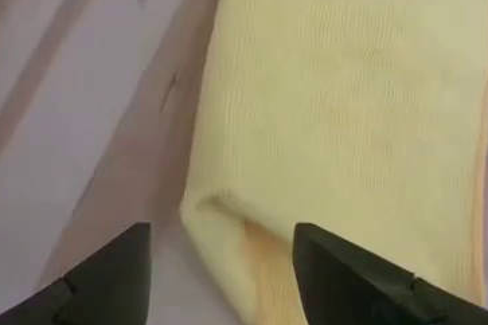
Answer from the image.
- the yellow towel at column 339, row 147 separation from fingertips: 11.3 centimeters
